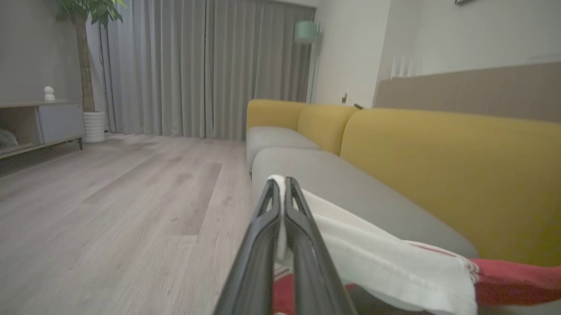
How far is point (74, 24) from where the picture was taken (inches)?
82.0 inches
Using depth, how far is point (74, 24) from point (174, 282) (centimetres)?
292.4 centimetres
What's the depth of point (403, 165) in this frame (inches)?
35.2 inches
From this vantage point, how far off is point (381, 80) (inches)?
62.9 inches
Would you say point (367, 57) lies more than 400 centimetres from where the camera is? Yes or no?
no
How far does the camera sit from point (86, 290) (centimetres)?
67.1 centimetres
